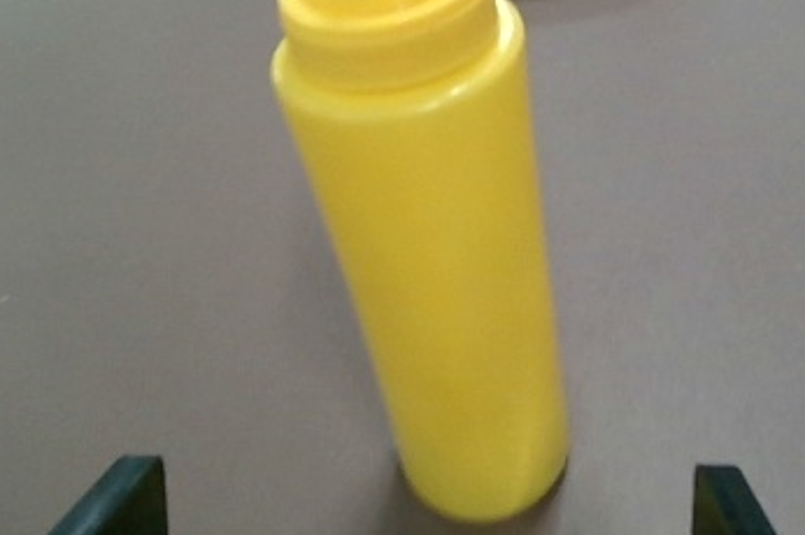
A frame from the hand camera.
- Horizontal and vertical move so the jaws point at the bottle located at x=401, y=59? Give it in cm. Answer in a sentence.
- Relative to where the gripper currently aims, the bottle located at x=401, y=59 lies 0.5 cm left and 7.7 cm up.
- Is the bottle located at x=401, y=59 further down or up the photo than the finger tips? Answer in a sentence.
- The bottle located at x=401, y=59 is further up in the photo.
